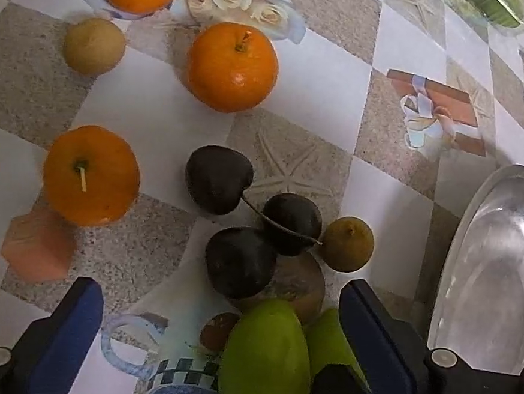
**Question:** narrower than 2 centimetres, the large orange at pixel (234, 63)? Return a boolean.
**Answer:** False

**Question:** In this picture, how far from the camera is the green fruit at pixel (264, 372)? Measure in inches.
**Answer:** Around 5 inches.

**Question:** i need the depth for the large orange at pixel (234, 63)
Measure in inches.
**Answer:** Around 6 inches.

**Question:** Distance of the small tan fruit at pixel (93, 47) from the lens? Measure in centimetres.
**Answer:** Around 14 centimetres.

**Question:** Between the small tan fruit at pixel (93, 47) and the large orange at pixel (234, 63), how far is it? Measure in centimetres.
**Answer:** Around 6 centimetres.

